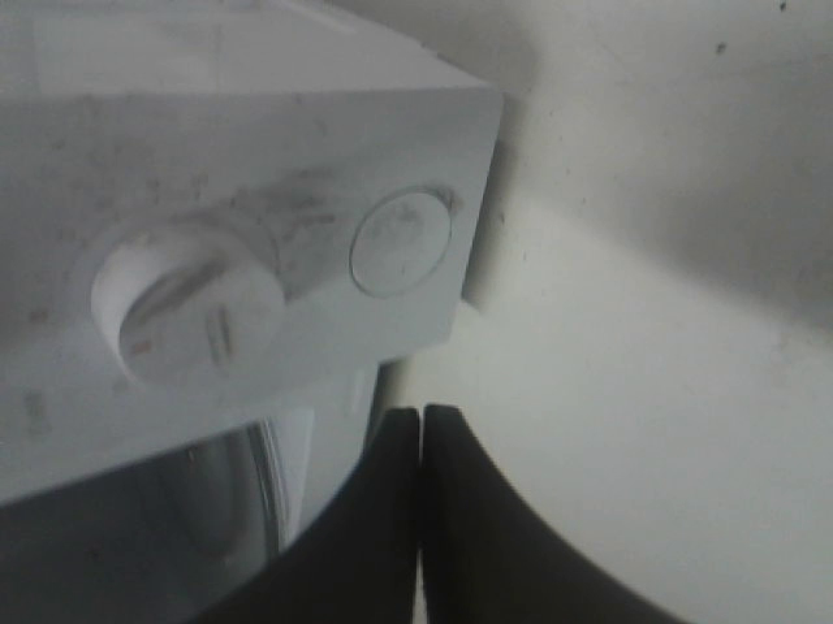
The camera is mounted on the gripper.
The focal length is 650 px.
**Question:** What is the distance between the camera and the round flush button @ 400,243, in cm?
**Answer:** 19 centimetres.

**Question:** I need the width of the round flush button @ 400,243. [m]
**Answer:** 0.03 metres.

